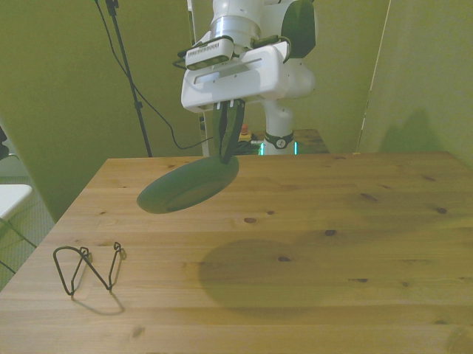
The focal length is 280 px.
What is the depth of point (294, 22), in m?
0.493
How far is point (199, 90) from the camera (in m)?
0.487
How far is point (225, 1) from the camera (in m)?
0.447
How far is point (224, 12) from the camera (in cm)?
44.2
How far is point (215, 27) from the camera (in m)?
0.447
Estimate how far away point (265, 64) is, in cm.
41.3
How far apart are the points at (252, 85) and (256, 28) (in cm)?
10.7
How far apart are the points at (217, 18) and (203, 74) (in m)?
0.088
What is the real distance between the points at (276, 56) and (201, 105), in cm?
16.6
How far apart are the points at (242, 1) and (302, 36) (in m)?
0.125
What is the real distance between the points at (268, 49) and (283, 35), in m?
0.122
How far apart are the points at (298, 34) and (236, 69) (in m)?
0.145
